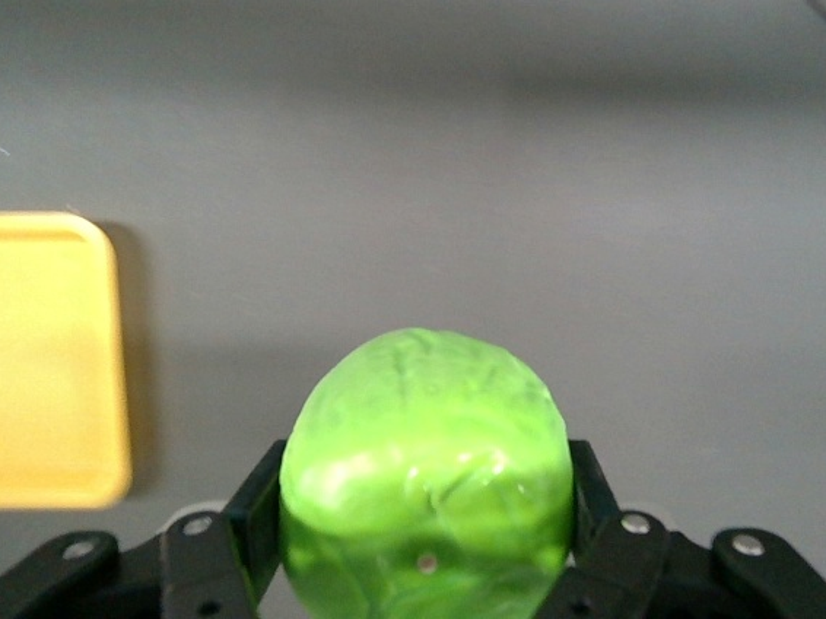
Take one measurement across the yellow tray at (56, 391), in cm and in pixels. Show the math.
Physical size ~ 27.3 cm
Opposite edges: (59, 213), (59, 507)
Apparent size = 507 - 213 = 294 px
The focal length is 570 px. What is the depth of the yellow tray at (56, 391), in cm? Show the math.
Depth = focal length * physical size / apparent size = 570 * 27.3 / 294 = 52.9 cm
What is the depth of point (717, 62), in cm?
48.5
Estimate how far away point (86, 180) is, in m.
0.505
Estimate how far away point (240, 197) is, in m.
0.503
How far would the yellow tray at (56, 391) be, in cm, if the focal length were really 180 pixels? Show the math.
Depth = focal length * physical size / apparent size = 180 * 27.3 / 294 = 16.7 cm
